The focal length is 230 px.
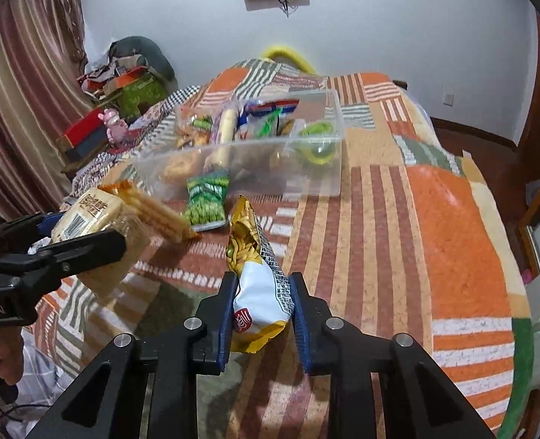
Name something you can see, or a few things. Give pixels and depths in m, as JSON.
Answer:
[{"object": "orange cracker pack", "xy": [158, 211], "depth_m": 0.175}, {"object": "green snack packet", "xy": [206, 200], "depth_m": 0.234}, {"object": "pink toy", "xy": [113, 125], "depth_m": 0.906}]

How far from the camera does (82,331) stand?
17.2cm

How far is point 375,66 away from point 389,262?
1602mm

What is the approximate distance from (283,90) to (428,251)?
60.1 cm

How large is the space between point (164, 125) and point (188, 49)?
1220 mm

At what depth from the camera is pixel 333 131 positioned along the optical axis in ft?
0.769

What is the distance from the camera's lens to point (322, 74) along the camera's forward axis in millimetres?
1349

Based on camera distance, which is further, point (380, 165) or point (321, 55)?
point (321, 55)

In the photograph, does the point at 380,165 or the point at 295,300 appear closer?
the point at 295,300

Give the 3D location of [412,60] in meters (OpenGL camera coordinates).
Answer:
(0.967, 1.064, -1.056)

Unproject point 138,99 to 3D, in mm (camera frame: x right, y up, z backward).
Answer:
(-938, 874, -1315)

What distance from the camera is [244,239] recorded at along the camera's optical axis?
0.375ft

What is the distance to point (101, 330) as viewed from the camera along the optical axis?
164 mm

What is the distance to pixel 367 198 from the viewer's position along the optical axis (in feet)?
0.736

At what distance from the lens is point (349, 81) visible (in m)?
0.613

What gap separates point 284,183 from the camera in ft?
0.789

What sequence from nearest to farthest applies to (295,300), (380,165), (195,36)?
(295,300) → (380,165) → (195,36)

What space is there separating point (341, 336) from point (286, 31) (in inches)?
65.54
